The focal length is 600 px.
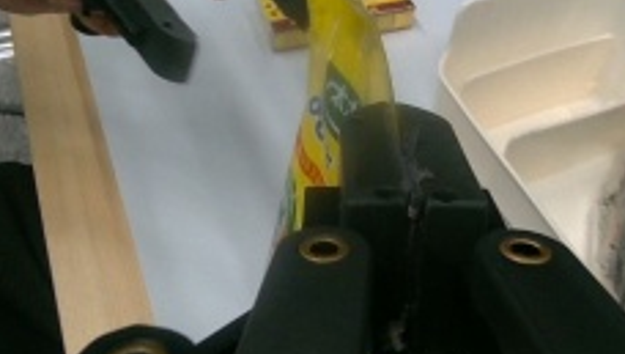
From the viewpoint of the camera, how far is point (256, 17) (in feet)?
1.609

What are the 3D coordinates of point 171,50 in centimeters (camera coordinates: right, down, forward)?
(-4.8, -4.3, 20.0)

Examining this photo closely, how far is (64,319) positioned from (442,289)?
31.1cm

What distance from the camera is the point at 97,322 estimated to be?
341 mm

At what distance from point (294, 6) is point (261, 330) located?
213mm

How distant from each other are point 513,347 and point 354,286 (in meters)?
0.018

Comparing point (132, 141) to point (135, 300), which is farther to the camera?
point (132, 141)

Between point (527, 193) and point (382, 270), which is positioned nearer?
point (382, 270)

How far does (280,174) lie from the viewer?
0.398 metres

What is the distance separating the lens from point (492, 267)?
2.74 inches

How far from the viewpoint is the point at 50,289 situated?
38.6cm

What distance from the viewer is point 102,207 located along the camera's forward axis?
15.18 inches

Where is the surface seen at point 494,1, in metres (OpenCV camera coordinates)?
(0.120, -0.115, 0.379)

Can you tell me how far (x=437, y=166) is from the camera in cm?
8.9

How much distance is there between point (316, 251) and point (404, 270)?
0.014 m

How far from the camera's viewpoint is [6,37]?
140.2 centimetres

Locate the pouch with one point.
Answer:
[333,75]

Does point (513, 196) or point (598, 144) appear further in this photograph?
point (598, 144)
